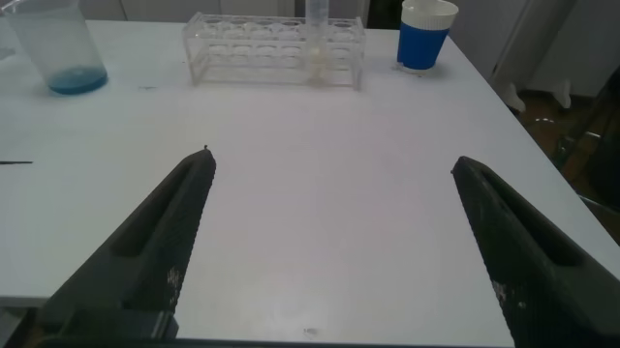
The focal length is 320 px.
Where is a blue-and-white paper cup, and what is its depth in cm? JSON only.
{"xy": [429, 14], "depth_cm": 42.0}
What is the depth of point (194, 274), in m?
0.241
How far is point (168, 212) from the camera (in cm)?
8.8
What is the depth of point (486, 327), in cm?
21.8
